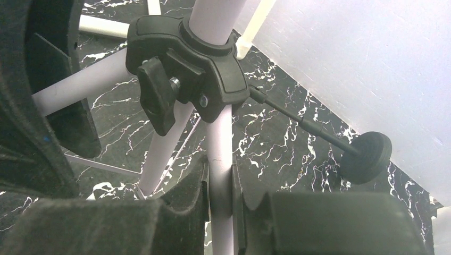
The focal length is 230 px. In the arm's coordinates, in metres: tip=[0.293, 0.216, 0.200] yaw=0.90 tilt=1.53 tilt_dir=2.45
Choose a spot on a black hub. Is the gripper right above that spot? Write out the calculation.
Black hub: pixel (197, 80)
Spot straight below the gripper: (160, 227)
Gap right in the picture ~ -0.028 m, ignoring height (the point only appears right of the landing spot because of the viewpoint)
Gap up in the picture ~ 0.003 m
Picture right, in the arm's axes = (cos(yaw), sin(yaw)) = (cos(0.90), sin(0.90)) = (0.622, 0.783)
Picture up, in the arm's axes = (-sin(yaw), cos(yaw)) = (-0.783, 0.622)
Move = gap right * picture right + gap up * picture up = -0.028 * (0.622, 0.783) + 0.003 * (-0.783, 0.622) = (-0.020, -0.020) m
Target = tip + move = (0.293, 0.216) + (-0.020, -0.020) = (0.273, 0.196) m
Length of the move = sqrt((-0.020)**2 + (-0.020)**2) = 0.028 m
Lined up (within 0.02 m)? 0.028 >= 0.02, so no
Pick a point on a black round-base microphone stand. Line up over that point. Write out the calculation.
Black round-base microphone stand: pixel (367, 156)
Spot straight below the gripper: (160, 227)
Gap right in the picture ~ 0.336 m
Gap up in the picture ~ 0.131 m
Picture right, in the arm's axes = (cos(yaw), sin(yaw)) = (cos(0.90), sin(0.90)) = (0.622, 0.783)
Picture up, in the arm's axes = (-sin(yaw), cos(yaw)) = (-0.783, 0.622)
Move = gap right * picture right + gap up * picture up = 0.336 * (0.622, 0.783) + 0.131 * (-0.783, 0.622) = (0.106, 0.345) m
Target = tip + move = (0.293, 0.216) + (0.106, 0.345) = (0.399, 0.561) m
Length of the move = sqrt(0.106**2 + 0.345**2) = 0.361 m
Already lined up (within 0.02 m)? 0.361 >= 0.02, so no
